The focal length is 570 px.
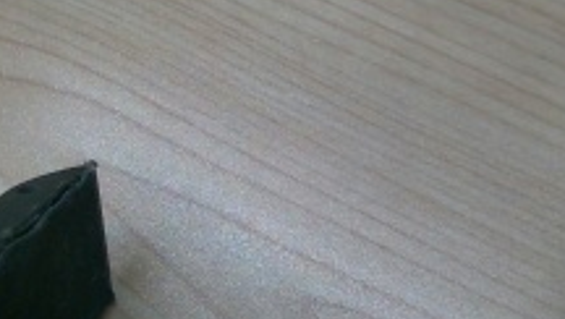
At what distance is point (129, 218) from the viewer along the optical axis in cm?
10.4

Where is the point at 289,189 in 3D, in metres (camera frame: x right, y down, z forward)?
(0.001, 0.005, 0.105)

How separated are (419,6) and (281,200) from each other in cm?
5.4

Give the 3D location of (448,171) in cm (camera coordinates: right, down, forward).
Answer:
(3.1, 0.2, 10.4)

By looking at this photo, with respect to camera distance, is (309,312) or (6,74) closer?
(309,312)

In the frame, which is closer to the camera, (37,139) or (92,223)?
(92,223)

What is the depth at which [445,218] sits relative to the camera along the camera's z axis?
0.100m

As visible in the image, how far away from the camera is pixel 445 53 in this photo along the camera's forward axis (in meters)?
0.115

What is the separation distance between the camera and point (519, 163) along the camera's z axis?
10.4 centimetres

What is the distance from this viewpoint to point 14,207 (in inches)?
2.79

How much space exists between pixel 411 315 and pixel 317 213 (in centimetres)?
2.4

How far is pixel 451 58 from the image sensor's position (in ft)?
0.377

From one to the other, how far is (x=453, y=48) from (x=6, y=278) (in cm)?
9.1

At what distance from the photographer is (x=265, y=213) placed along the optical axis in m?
0.103

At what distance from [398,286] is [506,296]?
1.8cm

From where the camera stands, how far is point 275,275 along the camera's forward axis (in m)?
0.098

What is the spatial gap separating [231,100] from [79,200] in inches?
1.72

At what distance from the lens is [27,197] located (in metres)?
0.074

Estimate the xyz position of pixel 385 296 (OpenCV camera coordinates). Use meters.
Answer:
(0.018, 0.023, 0.095)

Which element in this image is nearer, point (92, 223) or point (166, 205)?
point (92, 223)

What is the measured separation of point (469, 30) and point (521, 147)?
0.029 m
